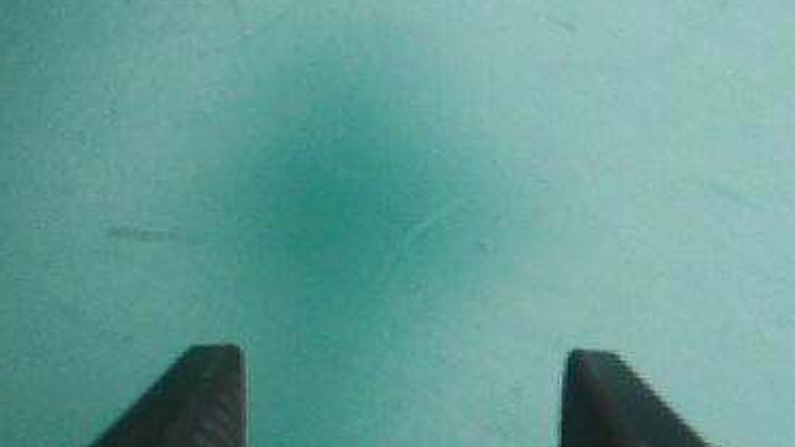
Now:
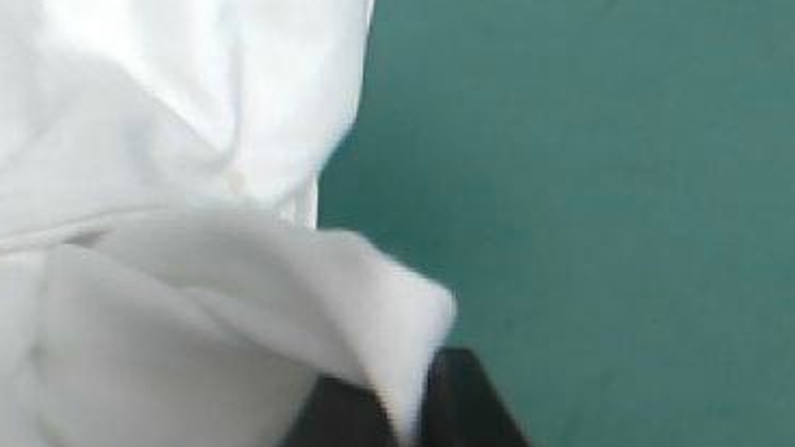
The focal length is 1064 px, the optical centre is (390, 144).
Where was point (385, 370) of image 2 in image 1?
moved
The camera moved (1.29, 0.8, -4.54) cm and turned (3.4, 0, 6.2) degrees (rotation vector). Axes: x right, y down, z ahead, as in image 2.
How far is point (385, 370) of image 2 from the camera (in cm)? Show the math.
Same point in image 1: it moved, so can't triangulate
Estimated depth ≈ 11.0 cm
